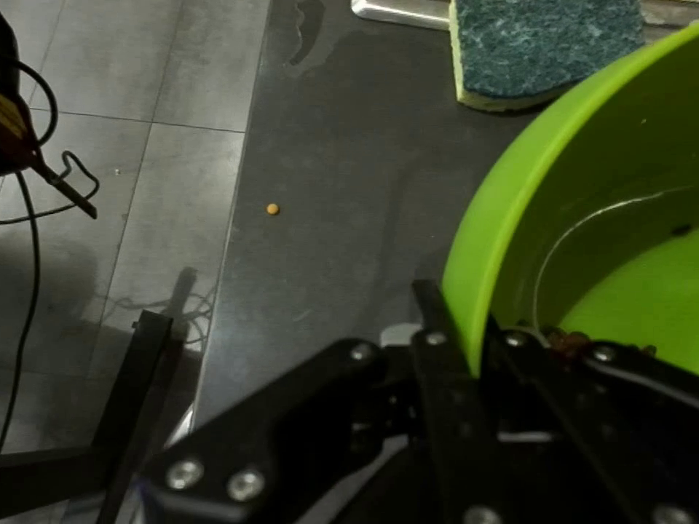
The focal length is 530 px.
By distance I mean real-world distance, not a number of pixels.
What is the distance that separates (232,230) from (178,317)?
907mm

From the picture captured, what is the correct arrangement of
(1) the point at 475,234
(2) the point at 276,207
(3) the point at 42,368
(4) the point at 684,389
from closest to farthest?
(4) the point at 684,389, (1) the point at 475,234, (2) the point at 276,207, (3) the point at 42,368

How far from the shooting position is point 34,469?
0.692 meters

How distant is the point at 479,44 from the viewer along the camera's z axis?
11.81 inches

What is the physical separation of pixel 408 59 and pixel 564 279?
0.175m

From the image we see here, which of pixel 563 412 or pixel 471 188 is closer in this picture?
pixel 563 412

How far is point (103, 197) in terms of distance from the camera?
119.5cm

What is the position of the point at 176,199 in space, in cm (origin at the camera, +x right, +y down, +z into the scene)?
(-38.8, -14.0, 120.1)

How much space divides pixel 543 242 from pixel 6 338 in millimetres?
1201

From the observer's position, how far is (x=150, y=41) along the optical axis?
1.316 meters

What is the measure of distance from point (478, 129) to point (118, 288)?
1.016m

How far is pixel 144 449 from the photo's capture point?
1.054 meters

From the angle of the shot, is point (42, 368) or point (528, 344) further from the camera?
point (42, 368)

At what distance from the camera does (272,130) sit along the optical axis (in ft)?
0.988

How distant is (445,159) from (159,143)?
42.58 inches

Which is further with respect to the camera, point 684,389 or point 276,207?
point 276,207

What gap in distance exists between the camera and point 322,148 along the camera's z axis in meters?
0.300

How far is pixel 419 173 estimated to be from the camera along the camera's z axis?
298 mm

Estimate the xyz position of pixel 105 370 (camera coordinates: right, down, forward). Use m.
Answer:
(-0.497, 0.222, 1.093)

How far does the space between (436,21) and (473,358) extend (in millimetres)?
264

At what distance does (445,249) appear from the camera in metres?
0.285

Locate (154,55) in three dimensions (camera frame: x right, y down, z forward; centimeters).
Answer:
(-47.4, -50.3, 130.4)

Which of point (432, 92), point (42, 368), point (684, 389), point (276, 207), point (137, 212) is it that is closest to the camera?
point (684, 389)
